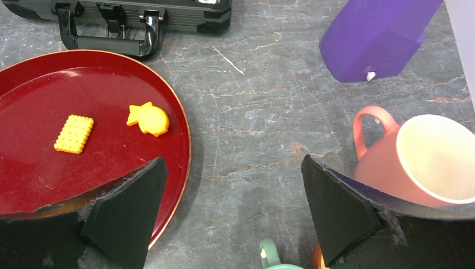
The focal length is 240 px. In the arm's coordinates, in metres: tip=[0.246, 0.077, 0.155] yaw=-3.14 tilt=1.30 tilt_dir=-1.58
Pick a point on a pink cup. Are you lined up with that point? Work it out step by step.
Pink cup: pixel (426, 162)
Where the gripper would land if lowered vertically: (229, 199)
Offset right in the picture ≈ 0.214 m
Offset up in the picture ≈ 0.033 m
Picture right, in the arm's axes = (cos(yaw), sin(yaw)) = (cos(-3.14), sin(-3.14)) = (-1.000, -0.002)
Picture up, in the arm's axes = (-sin(yaw), cos(yaw)) = (0.002, -1.000)
Move = offset right * picture right + offset up * picture up = 0.214 * (-1.000, -0.002) + 0.033 * (0.002, -1.000) = (-0.214, -0.033) m
New position = tip + move = (0.246, 0.077) + (-0.214, -0.033) = (0.032, 0.044) m
Length of the move = sqrt((-0.214)^2 + (-0.033)^2) = 0.217 m
Lined up (within 0.02 m)? 0.217 >= 0.02, so no
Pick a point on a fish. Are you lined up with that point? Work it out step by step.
Fish: pixel (148, 119)
Where the gripper would land if lowered vertically: (229, 199)
Offset right in the picture ≈ -0.101 m
Offset up in the picture ≈ 0.092 m
Picture right, in the arm's axes = (cos(yaw), sin(yaw)) = (cos(-3.14), sin(-3.14)) = (-1.000, -0.002)
Picture up, in the arm's axes = (-sin(yaw), cos(yaw)) = (0.002, -1.000)
Move = offset right * picture right + offset up * picture up = -0.101 * (-1.000, -0.002) + 0.092 * (0.002, -1.000) = (0.101, -0.092) m
New position = tip + move = (0.246, 0.077) + (0.101, -0.092) = (0.347, -0.015) m
Length of the move = sqrt(0.101^2 + (-0.092)^2) = 0.137 m
Lined up (within 0.02 m)? 0.137 >= 0.02, so no
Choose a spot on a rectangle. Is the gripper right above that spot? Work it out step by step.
Rectangle: pixel (74, 134)
Where the gripper would land if lowered vertically: (229, 199)
Offset right in the picture ≈ -0.190 m
Offset up in the picture ≈ 0.074 m
Picture right, in the arm's axes = (cos(yaw), sin(yaw)) = (cos(-3.14), sin(-3.14)) = (-1.000, -0.002)
Picture up, in the arm's axes = (-sin(yaw), cos(yaw)) = (0.002, -1.000)
Move = offset right * picture right + offset up * picture up = -0.190 * (-1.000, -0.002) + 0.074 * (0.002, -1.000) = (0.190, -0.074) m
New position = tip + move = (0.246, 0.077) + (0.190, -0.074) = (0.436, 0.003) m
Length of the move = sqrt(0.190^2 + (-0.074)^2) = 0.204 m
Lined up (within 0.02 m)? 0.204 >= 0.02, so no
